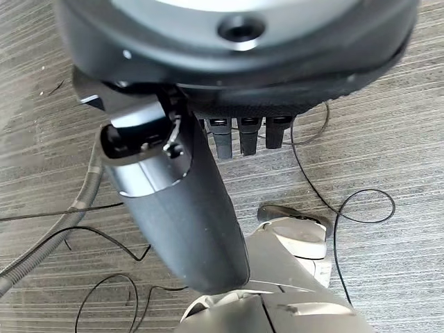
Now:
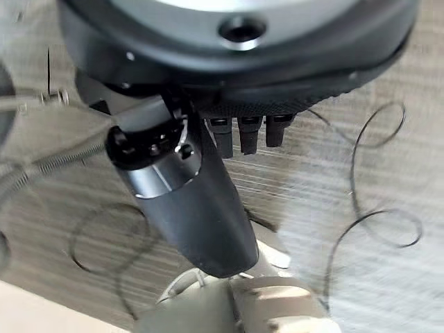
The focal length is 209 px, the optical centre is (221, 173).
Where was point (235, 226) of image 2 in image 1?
on the gripper
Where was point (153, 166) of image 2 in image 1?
moved
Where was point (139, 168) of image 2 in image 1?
moved
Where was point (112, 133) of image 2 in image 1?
on the gripper
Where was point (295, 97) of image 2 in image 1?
on the gripper
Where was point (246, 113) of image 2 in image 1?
on the gripper
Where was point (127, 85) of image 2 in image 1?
on the gripper
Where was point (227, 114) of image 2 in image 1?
on the gripper
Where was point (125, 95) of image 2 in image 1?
on the gripper
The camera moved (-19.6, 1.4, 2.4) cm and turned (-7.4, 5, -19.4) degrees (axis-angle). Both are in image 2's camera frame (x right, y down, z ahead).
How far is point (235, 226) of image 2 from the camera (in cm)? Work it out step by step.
In image 1: it moves with the camera, so can't triangulate
Depth ≈ 9.9 cm
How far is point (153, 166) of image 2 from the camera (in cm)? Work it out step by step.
In image 1: it moved, so can't triangulate
Depth ≈ 6.5 cm
